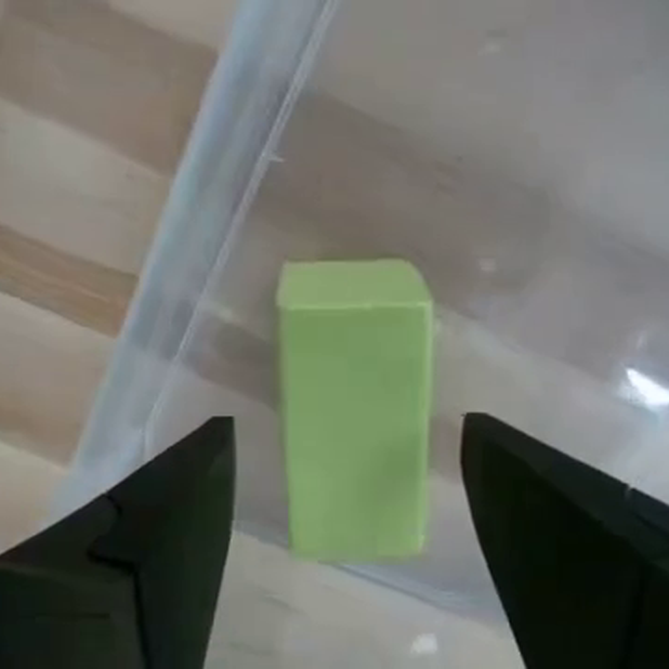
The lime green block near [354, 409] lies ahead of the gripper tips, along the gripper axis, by 0.016 m.
